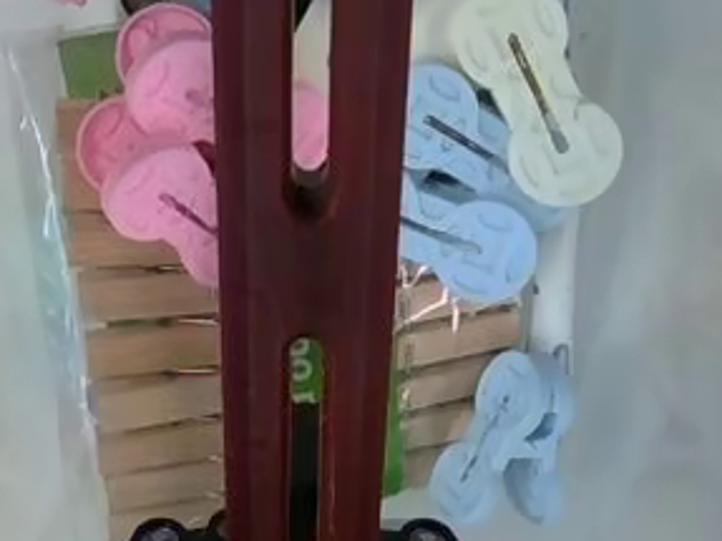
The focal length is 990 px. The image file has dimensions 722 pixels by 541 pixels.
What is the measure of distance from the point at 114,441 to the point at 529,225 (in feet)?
0.419

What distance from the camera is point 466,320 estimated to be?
0.966ft

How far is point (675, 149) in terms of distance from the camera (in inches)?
11.20

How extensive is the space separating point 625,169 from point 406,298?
69 millimetres

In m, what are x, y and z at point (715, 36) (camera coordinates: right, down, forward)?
(0.088, -0.059, 0.267)

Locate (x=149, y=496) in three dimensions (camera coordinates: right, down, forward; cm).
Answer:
(-6.1, 6.6, 28.0)

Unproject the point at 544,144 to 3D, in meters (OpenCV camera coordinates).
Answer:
(0.043, -0.030, 0.249)

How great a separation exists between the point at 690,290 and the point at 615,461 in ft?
0.222

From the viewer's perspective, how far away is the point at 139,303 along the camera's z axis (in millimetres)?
260

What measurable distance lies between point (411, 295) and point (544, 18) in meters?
0.083

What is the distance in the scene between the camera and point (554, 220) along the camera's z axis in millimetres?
259

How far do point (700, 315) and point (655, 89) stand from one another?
0.076 m

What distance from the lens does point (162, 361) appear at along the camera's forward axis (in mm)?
268

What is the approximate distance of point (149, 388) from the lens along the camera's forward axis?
0.886ft

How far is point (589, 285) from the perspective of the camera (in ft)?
1.004

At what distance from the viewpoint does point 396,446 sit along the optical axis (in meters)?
0.306

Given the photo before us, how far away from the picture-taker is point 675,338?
12.50 inches

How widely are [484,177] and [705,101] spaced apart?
2.65 inches
